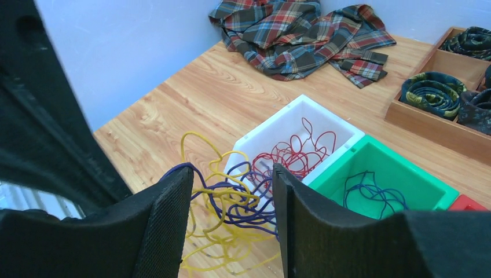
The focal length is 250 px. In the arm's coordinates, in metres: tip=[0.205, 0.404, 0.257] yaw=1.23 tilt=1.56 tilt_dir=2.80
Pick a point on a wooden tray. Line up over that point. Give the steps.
Wooden tray: pixel (457, 137)
Spot straight below the gripper: (269, 267)
Offset right in the image ≈ 0.299 m
Offset up in the image ≈ 0.160 m
Image right, in the arm's axes = (cos(yaw), sin(yaw)) = (cos(1.23), sin(1.23)) = (0.334, 0.942)
Image up, in the arm's axes = (-sin(yaw), cos(yaw)) = (-0.942, 0.334)
Move = offset right × image right + offset up × image up = 0.299 × (0.334, 0.942) + 0.160 × (-0.942, 0.334) = (-0.051, 0.335) m
Target = tip + move = (0.205, 0.404) + (-0.051, 0.335) = (0.154, 0.739) m
Length of the move = √((-0.051)² + 0.335²) = 0.339 m
Lined up already (within 0.02 m)? 0.339 ≥ 0.02, so no
